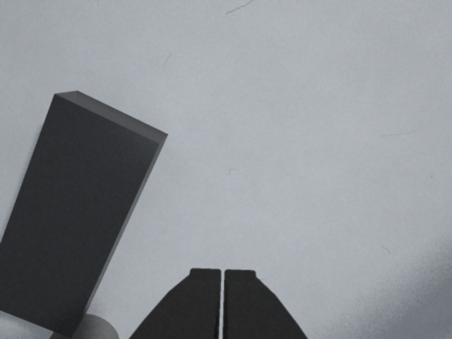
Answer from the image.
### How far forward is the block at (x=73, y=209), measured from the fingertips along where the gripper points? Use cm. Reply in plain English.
That'd be 8.3cm.

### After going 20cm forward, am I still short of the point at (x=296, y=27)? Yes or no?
no

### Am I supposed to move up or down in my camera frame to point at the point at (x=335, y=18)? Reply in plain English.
Go up to aim at the point at (x=335, y=18).

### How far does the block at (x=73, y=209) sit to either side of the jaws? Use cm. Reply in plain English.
About 8.1cm to the left, I think.

